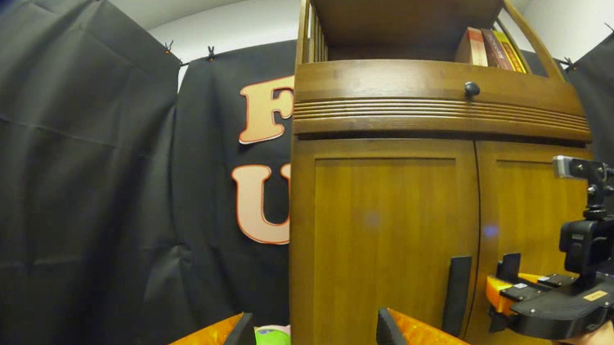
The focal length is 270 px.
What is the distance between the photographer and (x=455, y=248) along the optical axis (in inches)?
12.79

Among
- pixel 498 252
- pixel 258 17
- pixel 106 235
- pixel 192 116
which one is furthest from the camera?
pixel 258 17

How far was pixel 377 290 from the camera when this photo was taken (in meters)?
0.338

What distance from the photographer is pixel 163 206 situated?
2.888ft

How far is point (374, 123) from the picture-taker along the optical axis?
38.5 centimetres

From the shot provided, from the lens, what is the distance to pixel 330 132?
1.317 ft

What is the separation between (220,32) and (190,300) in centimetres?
161.2

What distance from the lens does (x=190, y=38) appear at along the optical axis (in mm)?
1350

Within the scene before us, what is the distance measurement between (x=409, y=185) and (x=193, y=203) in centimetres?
85.3

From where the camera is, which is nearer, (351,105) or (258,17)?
(351,105)

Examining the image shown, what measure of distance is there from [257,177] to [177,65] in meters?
0.816

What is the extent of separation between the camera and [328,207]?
38.1 centimetres

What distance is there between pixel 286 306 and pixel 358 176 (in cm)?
74.2

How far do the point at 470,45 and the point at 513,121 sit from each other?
0.371 metres

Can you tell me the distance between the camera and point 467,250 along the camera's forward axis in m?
0.319

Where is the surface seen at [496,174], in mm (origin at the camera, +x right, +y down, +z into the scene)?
(289, -4, 325)

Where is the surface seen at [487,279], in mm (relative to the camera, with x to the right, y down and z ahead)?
(270, 172, 290)

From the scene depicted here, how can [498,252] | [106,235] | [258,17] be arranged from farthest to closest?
[258,17]
[106,235]
[498,252]

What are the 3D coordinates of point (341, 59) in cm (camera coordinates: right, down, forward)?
(12.4, -48.2, 88.7)

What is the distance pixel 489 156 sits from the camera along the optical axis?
0.336 meters

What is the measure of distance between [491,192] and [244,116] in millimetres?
939

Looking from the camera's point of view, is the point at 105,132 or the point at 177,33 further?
the point at 177,33

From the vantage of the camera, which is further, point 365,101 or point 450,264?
point 365,101
